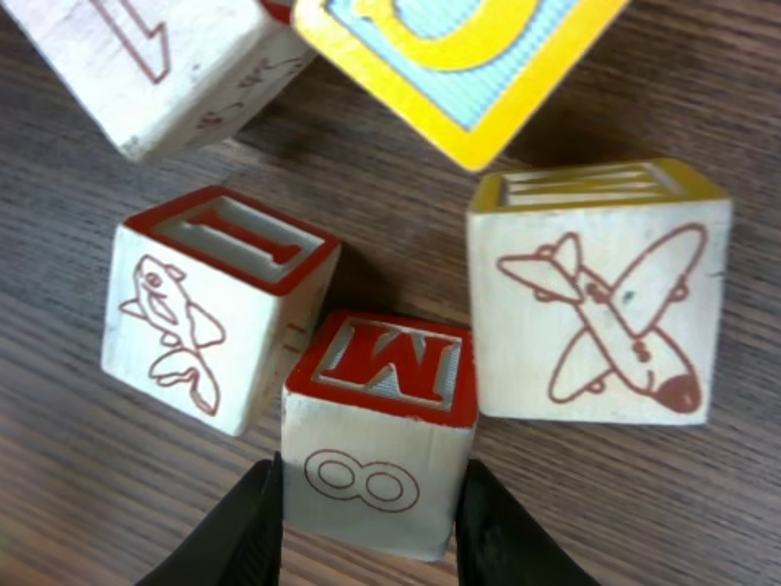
### What left/right and up/down correction puts the white cube at column 597, row 238 dead ahead of the jaws? A rough figure will do.
3 centimeters right, 5 centimeters up

### What move in the gripper's own frame would carry the fingertips to the red-and-white cube at column 381, row 396? A rough figure will do.
0 centimeters right, 2 centimeters up, 0 centimeters back

### Give me the range from the camera to the circle at column 388, row 487. A rough figure will do.
Approx. 9 centimeters

